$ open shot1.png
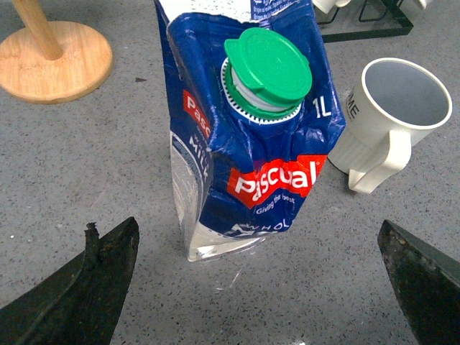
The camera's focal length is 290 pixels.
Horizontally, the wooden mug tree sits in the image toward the left.
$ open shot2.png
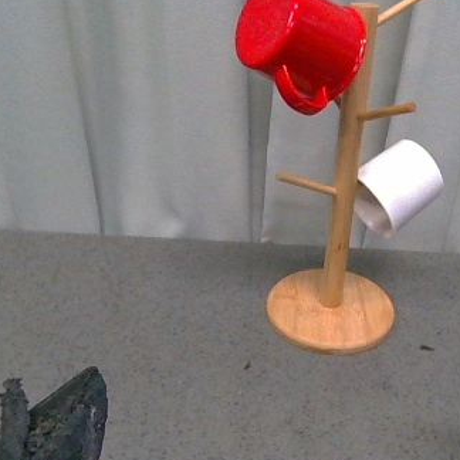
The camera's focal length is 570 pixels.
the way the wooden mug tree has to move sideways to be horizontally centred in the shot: left.
